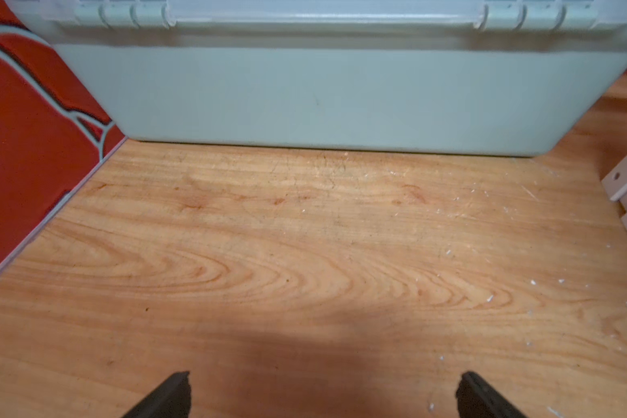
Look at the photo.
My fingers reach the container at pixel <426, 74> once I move 74mm to the right, 93mm up and 150mm forward.
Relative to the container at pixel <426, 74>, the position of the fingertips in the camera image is lower.
